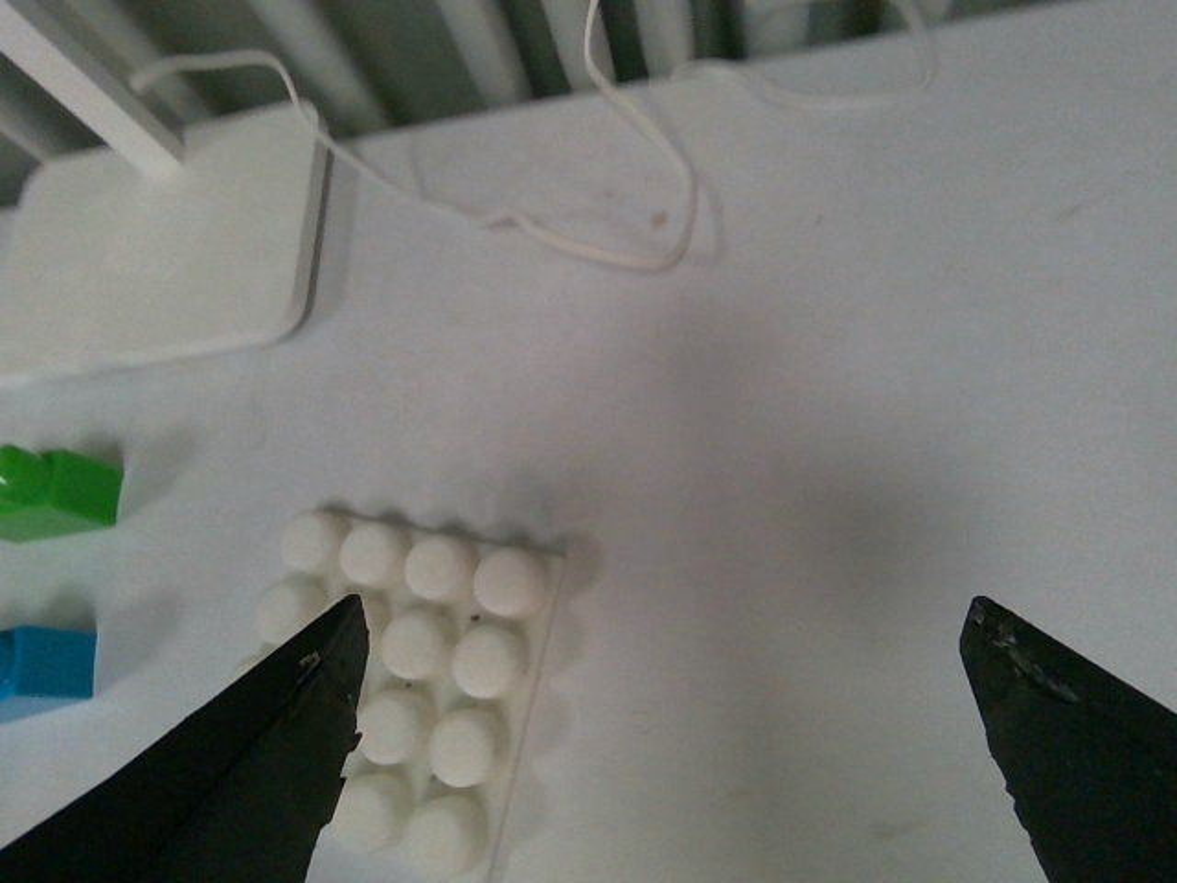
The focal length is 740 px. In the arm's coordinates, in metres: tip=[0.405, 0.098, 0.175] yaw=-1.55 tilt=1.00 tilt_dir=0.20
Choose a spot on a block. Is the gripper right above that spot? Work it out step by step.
Block: pixel (56, 492)
Spot straight below the gripper: (748, 735)
Gap right in the image ~ -0.317 m
Gap up in the image ~ 0.109 m
Image right, in the arm's axes = (cos(yaw), sin(yaw)) = (cos(-1.55), sin(-1.55)) = (0.021, -1.000)
Image up, in the arm's axes = (-sin(yaw), cos(yaw)) = (1.000, 0.021)
Move = gap right * image right + gap up * image up = -0.317 * (0.021, -1.000) + 0.109 * (1.000, 0.021) = (0.102, 0.319) m
Target = tip + move = (0.405, 0.098) + (0.102, 0.319) = (0.507, 0.417) m
Length of the move = sqrt(0.102**2 + 0.319**2) = 0.335 m
Lined up (within 0.02 m)? 0.335 >= 0.02, so no
